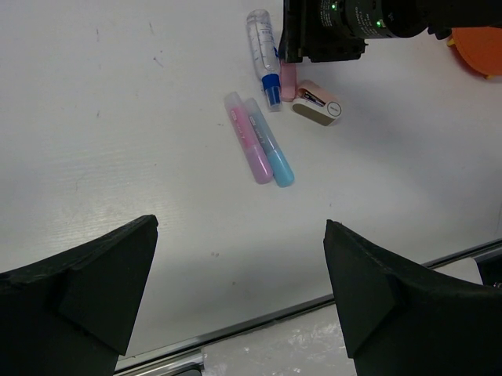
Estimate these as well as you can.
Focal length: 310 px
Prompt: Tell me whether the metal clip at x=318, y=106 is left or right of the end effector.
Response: Right

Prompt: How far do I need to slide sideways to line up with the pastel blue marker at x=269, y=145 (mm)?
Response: Right: 27 mm

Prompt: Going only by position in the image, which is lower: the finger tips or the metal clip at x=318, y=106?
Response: The finger tips

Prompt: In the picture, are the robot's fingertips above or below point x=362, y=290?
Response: Above

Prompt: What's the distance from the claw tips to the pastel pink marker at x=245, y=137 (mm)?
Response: 242 mm

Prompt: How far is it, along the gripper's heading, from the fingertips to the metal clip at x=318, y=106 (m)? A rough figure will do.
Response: 0.26 m

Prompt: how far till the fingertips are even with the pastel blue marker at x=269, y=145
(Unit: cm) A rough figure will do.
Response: 20 cm

